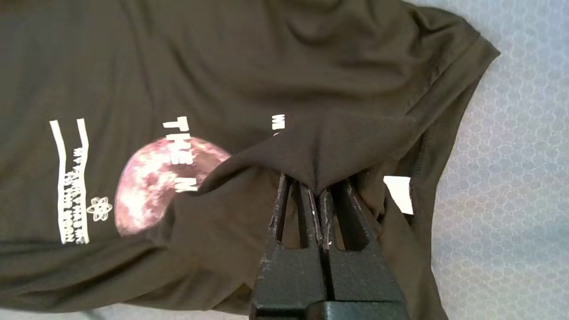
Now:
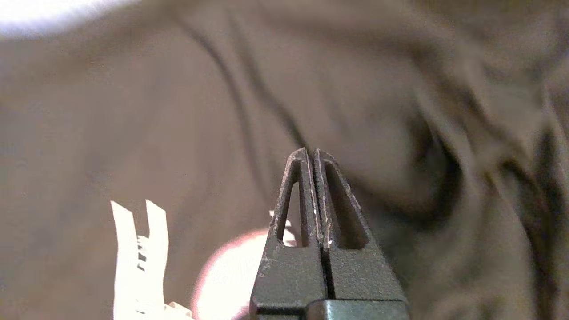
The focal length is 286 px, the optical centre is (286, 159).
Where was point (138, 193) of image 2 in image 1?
[68, 114]
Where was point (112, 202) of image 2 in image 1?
[48, 122]
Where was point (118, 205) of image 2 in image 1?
[53, 124]
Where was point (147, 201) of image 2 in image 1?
[78, 120]
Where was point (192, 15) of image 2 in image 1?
out of view
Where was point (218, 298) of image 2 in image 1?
[130, 194]
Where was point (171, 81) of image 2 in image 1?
[87, 19]
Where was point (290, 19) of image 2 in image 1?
out of view
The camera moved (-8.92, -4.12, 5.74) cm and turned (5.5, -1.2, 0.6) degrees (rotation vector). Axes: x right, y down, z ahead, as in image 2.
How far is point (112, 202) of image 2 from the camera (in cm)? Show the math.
Match in image 1: (48, 122)
Lens distortion: small
Without the rotation = (48, 122) rotated by (-5.5, 1.2, -0.6) degrees = (59, 152)
Disparity in x = 59 - 112 = -53 px
Pixels from centre = 59 - 286 = -227 px
Depth = (focal length * move right - pixels from centre * move ahead) / disparity = (286 * (-8.92) - (-227) * 5.74) / (-53) = (-2551.12 - (-1302.98)) / (-53) = -1248.14 / (-53) = 23.5 cm
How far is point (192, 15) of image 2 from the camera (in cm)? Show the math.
Match in image 1: out of view, so can't triangulate
Depth by eye: about 20.2 cm
